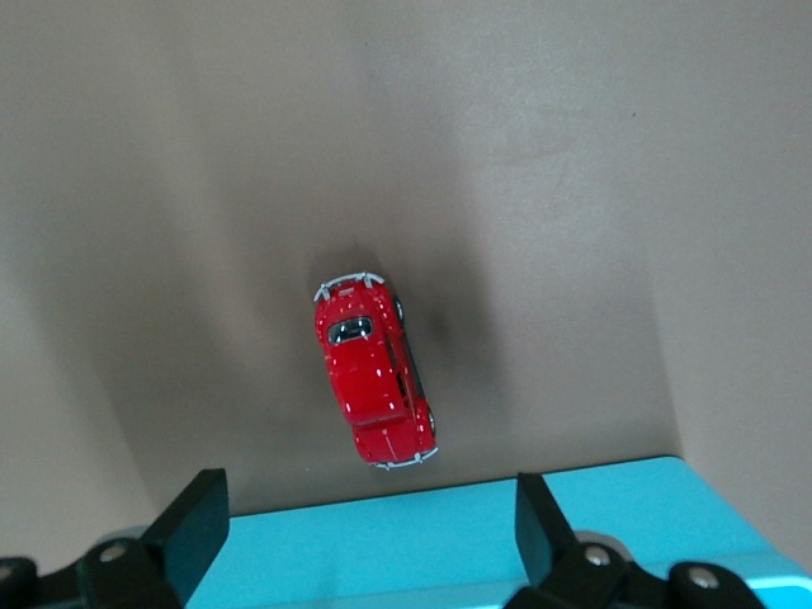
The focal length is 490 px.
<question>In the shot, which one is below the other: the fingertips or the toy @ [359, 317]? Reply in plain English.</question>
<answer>The fingertips appear below the toy @ [359, 317] in the shot.</answer>
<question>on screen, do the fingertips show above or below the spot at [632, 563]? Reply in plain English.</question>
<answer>In the picture, the fingertips are above the spot at [632, 563].</answer>
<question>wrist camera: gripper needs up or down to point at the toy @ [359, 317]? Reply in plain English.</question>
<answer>To be aimed dead at the toy, I should move in my camera view up.</answer>
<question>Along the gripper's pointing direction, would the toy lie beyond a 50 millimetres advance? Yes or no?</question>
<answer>yes</answer>
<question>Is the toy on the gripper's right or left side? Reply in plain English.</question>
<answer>Aligning the TCP with the toy requires a shift to the left.</answer>
